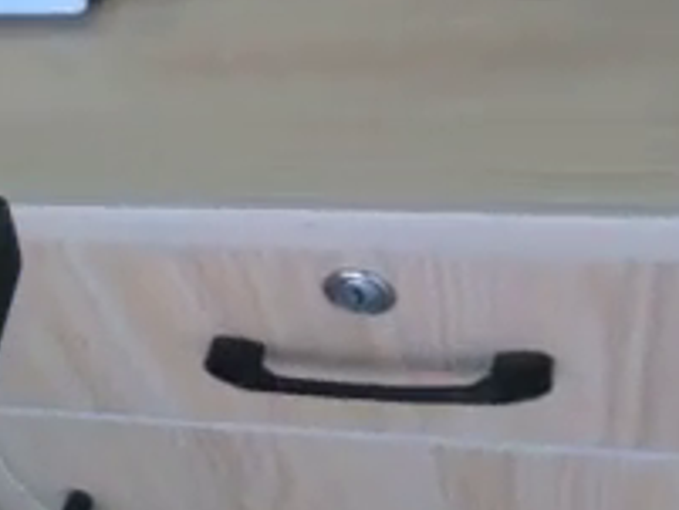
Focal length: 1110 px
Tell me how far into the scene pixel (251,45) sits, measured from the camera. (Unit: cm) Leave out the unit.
42.0
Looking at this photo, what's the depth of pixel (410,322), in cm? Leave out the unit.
40.1
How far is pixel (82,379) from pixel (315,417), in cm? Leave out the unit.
10.3
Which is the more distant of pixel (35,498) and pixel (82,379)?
pixel (35,498)
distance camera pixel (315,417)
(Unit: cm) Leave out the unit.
47.2
